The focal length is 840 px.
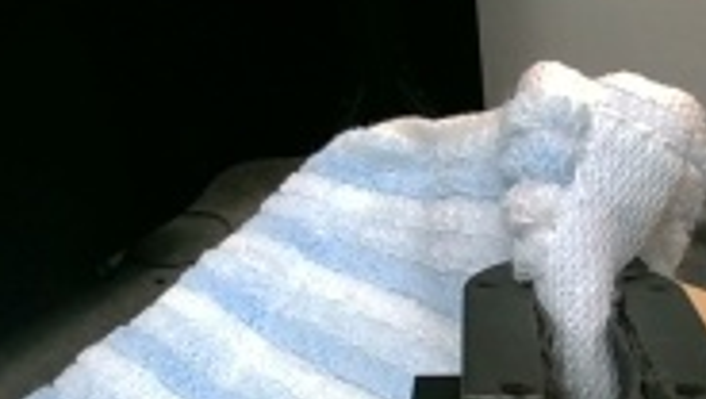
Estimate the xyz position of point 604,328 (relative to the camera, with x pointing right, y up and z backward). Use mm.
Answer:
(28, -14, -90)

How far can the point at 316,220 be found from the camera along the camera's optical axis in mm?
163

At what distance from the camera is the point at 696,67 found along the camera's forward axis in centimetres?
135.2

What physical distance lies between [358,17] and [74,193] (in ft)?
1.75

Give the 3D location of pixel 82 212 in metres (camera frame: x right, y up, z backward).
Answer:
(-0.417, -0.025, -1.402)

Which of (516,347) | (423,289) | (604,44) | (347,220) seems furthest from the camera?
(604,44)

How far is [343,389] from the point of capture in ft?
0.41

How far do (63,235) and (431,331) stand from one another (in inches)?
53.15

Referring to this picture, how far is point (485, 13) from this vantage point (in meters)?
1.58

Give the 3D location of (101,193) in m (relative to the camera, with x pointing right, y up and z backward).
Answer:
(-0.390, 0.005, -1.413)

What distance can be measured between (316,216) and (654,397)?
98mm

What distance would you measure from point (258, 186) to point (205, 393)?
4.878 ft

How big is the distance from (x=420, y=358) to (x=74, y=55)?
4.172 feet

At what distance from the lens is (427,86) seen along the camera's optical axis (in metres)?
1.50

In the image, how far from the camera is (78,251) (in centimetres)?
142.4

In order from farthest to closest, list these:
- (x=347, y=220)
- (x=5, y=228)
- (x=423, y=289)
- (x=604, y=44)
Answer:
(x=604, y=44)
(x=5, y=228)
(x=347, y=220)
(x=423, y=289)

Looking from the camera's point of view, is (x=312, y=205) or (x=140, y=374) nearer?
(x=140, y=374)

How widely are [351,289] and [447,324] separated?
0.074 ft

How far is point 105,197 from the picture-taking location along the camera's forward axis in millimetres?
1421

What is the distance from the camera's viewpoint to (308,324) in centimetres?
14.1

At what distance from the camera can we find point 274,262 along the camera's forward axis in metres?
0.16

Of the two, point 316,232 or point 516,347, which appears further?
point 316,232

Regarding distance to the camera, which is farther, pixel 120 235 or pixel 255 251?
pixel 120 235
